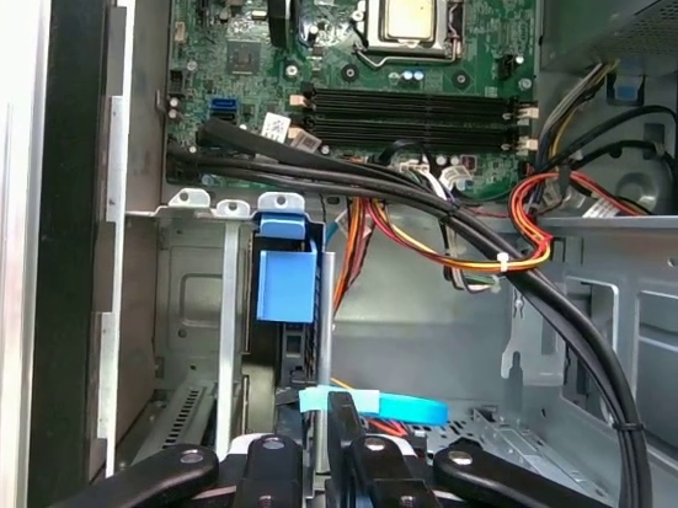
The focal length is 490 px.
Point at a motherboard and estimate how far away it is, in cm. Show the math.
Position in the image: (341, 37)
Edge pixels: (170, 45), (534, 58)
Size in pixels = sqrt((534 - 170)^2 + (58 - 45)^2) = 364 px
Actual size: about 24.6 cm
Depth = focal length * actual size / size in pixels = 490 * 24.6 / 364 = 33.1 cm
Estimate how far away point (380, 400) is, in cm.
17.4
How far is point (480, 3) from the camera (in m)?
0.328
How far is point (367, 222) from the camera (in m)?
0.339
